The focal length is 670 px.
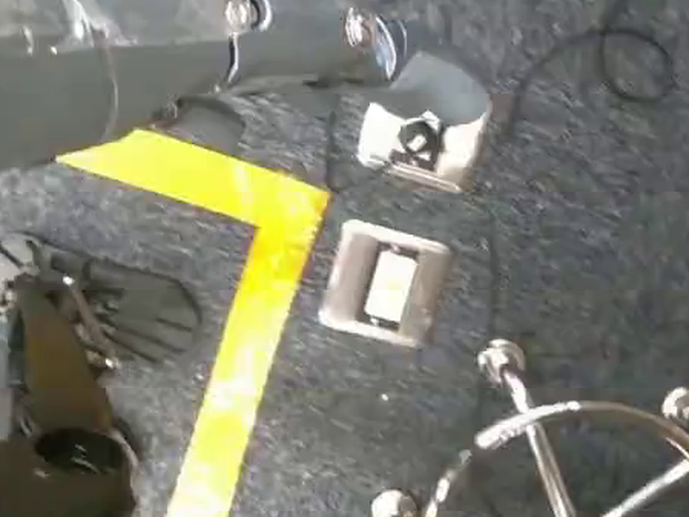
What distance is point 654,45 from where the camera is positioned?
26.92 inches

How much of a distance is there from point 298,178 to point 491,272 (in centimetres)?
22.9

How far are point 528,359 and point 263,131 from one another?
377 millimetres

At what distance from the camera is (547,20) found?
0.678m

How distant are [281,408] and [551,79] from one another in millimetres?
456

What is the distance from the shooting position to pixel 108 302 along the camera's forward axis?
0.713 m

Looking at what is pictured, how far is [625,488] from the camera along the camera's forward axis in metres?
0.765

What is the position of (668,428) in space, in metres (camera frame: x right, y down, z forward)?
(0.306, 0.161, 0.640)

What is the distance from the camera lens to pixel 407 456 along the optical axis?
0.754 metres

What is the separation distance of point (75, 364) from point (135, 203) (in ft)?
0.917

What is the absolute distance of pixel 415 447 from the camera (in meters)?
0.753

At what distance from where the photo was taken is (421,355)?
73.5 cm

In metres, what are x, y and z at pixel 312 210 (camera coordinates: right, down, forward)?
(-0.035, -0.051, 0.711)

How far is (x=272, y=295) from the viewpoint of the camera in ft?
2.378

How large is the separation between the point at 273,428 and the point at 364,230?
0.804 feet

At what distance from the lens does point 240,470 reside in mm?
757

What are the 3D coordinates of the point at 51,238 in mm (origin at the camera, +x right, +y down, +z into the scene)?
(-319, -22, 714)

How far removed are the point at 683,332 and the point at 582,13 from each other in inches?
14.00
